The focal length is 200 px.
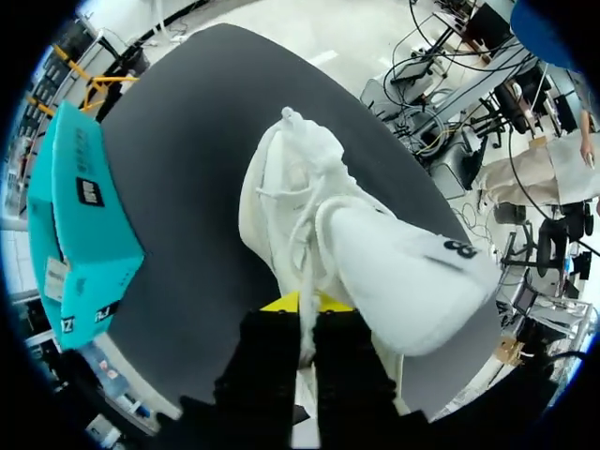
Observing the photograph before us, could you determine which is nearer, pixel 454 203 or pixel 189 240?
pixel 189 240

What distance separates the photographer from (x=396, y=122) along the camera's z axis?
89.3cm

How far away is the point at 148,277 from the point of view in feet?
0.76

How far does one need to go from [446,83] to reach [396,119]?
1155 mm

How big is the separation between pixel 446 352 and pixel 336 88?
54.3 centimetres

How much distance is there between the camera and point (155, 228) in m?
0.23

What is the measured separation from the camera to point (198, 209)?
24.1 cm

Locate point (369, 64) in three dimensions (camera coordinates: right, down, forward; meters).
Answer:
(0.491, -1.178, 1.081)

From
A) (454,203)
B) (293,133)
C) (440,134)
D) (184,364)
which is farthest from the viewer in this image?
(454,203)

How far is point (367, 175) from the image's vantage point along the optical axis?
25.7 centimetres

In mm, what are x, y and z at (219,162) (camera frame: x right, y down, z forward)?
(-117, -79, 246)

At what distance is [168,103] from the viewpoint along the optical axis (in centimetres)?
24.5

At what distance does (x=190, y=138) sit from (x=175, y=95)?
120 mm

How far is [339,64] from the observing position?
106.5 centimetres

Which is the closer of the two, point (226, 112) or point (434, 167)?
point (226, 112)

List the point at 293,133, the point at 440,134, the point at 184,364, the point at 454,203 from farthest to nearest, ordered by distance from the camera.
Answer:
1. the point at 454,203
2. the point at 440,134
3. the point at 184,364
4. the point at 293,133

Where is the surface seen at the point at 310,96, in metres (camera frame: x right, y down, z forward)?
(0.009, -0.190, 0.259)

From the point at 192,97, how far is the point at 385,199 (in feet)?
1.16

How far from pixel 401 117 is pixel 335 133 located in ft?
2.79

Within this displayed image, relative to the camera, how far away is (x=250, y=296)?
0.24 m

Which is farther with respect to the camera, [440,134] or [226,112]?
[440,134]

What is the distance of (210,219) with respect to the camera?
24.1 centimetres

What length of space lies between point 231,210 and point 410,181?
258mm
